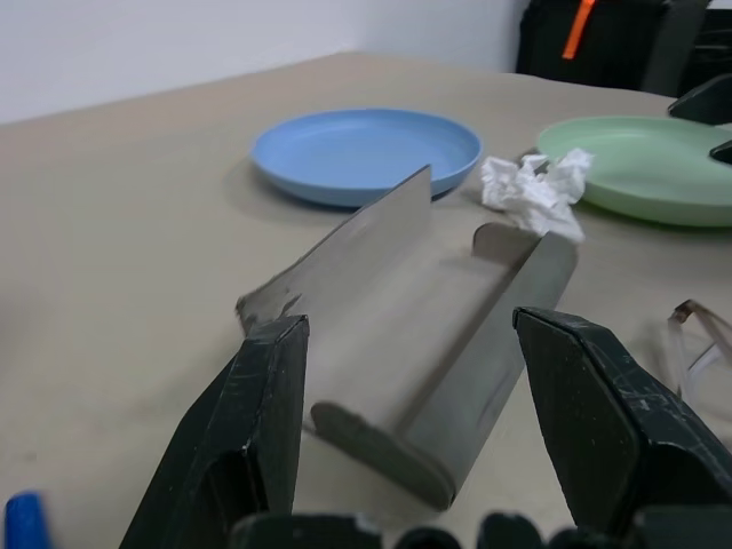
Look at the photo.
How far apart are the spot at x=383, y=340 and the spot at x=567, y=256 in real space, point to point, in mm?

Straight line: 103 millimeters.

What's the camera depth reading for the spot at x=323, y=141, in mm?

Around 426 millimeters.

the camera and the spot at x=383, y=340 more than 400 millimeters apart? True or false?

false

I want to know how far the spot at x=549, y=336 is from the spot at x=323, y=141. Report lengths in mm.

That's roughly 374 millimeters.

